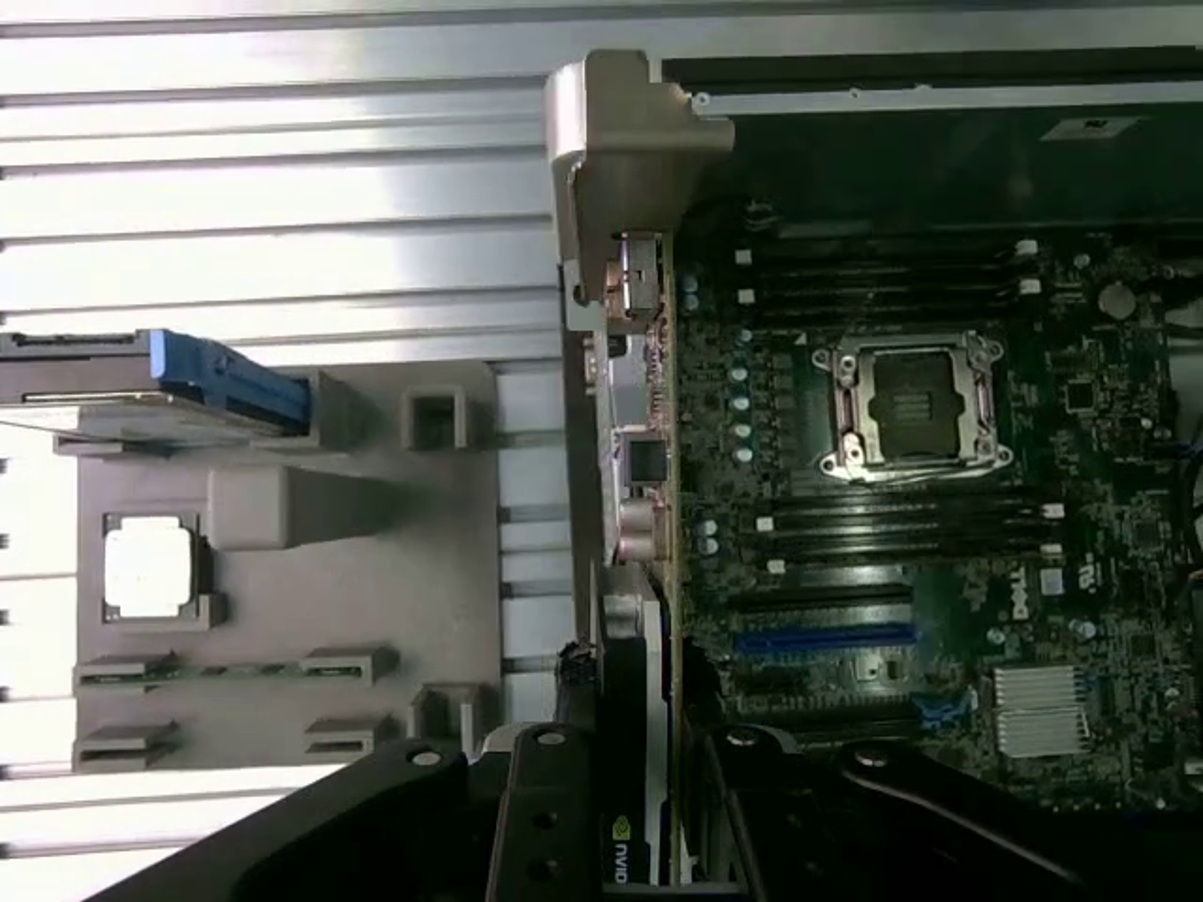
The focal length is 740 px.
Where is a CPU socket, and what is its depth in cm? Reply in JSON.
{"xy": [912, 395], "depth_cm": 38.4}
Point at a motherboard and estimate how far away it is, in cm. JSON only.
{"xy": [929, 451], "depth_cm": 38.2}
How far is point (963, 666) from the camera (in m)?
0.379
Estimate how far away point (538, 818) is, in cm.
8.5
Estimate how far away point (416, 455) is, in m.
0.393
